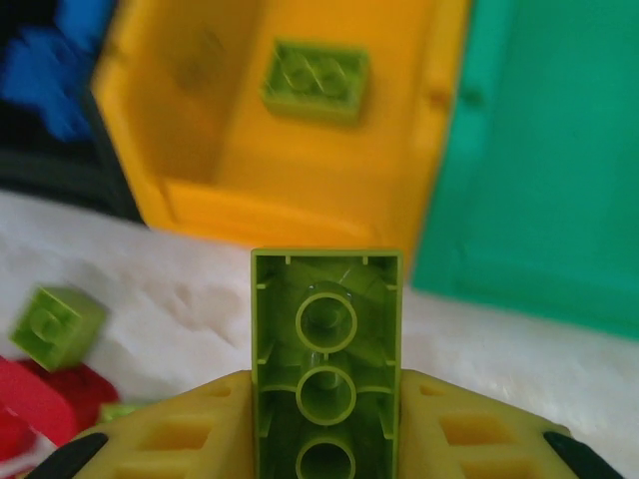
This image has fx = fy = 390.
Input: What is the current distance between the fingertips and the lime green brick at 58,326?
A. 318mm B. 168mm C. 602mm D. 1139mm
Output: B. 168mm
Input: gap between jaw tips and the orange-yellow bin at 221,169?
A. 147mm B. 314mm
Output: A. 147mm
